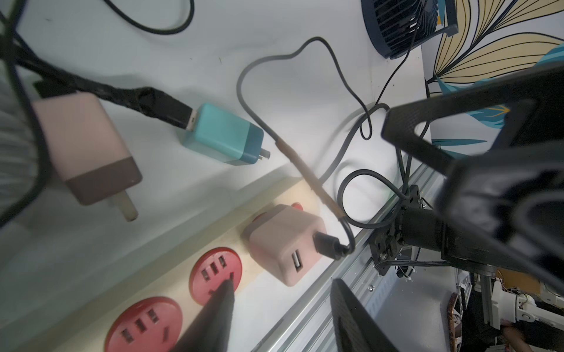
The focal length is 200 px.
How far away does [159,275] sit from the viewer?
121 mm

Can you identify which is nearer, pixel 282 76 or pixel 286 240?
pixel 286 240

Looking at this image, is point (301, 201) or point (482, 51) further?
point (482, 51)

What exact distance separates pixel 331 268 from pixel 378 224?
0.107m

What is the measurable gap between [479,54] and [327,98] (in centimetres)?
44.9

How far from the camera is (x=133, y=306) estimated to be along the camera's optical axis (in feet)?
0.363

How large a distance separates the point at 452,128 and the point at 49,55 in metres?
0.710

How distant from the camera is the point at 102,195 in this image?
0.306 ft

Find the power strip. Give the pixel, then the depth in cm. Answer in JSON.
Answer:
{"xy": [183, 279], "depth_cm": 12.7}

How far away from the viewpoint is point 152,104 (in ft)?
0.370

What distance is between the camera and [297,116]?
22.2cm

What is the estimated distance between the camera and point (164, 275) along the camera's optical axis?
0.121 meters

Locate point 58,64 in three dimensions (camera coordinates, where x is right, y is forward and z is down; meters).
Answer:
(-0.126, 0.111, -0.058)

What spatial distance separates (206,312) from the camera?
0.235 feet

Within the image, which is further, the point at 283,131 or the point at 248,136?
the point at 283,131

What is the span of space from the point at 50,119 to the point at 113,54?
0.214ft

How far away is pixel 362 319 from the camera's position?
68 millimetres

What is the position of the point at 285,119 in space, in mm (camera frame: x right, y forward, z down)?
(4, 211, -56)
